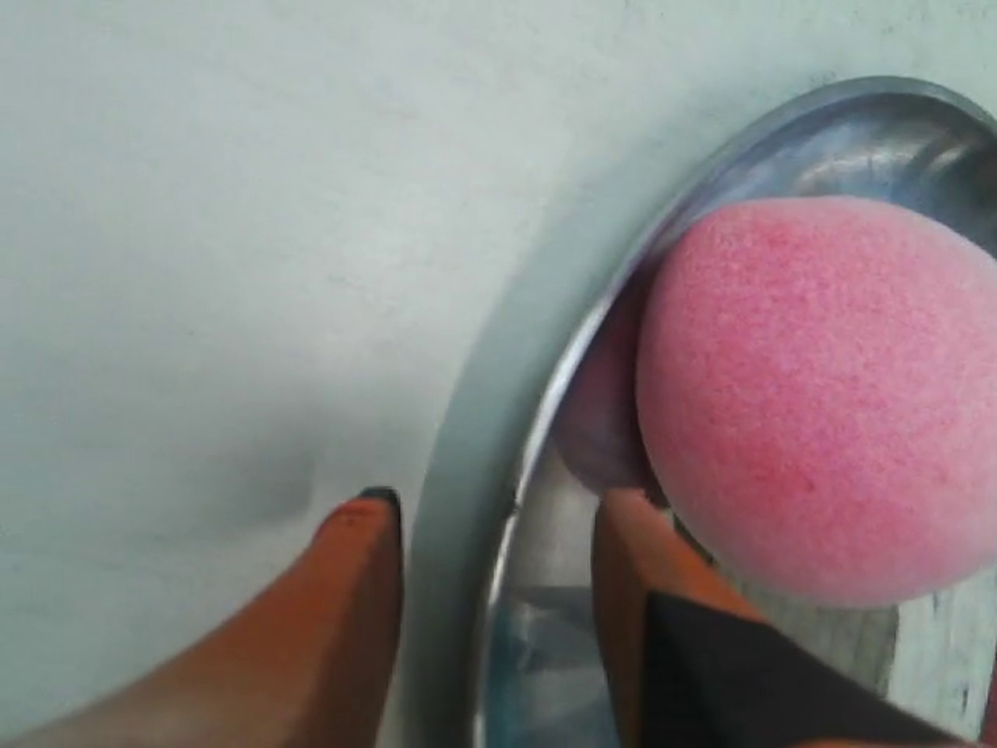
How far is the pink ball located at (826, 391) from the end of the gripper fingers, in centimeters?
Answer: 6 cm.
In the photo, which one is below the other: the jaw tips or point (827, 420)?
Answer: The jaw tips.
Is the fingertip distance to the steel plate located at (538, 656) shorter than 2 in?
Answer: Yes.
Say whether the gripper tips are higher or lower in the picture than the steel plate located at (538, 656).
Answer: Higher.
